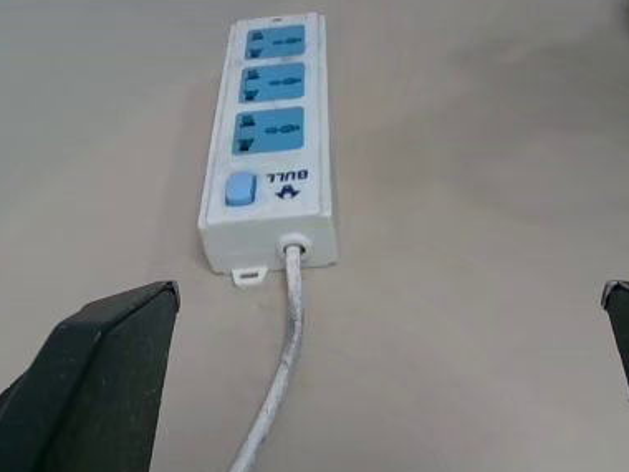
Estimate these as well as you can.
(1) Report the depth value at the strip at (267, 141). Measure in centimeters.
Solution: About 30.4 cm.
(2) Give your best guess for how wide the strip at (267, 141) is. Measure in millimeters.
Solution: About 57 mm.
